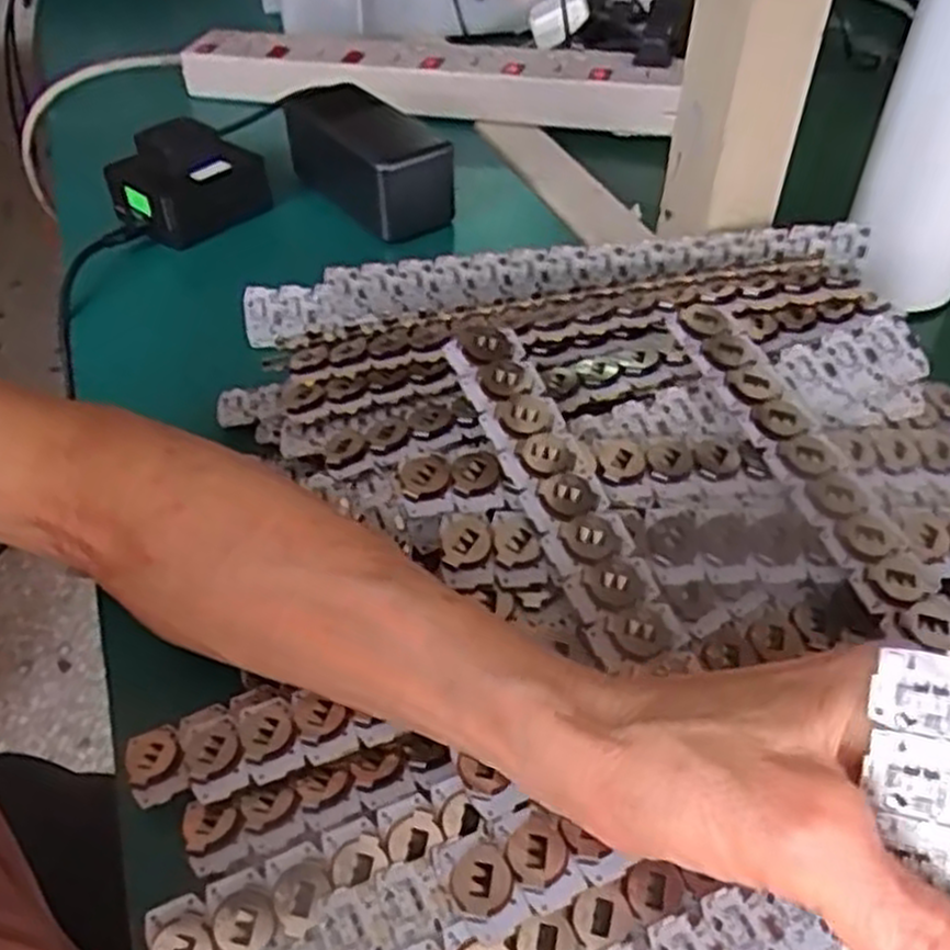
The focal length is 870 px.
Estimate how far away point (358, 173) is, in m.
0.53
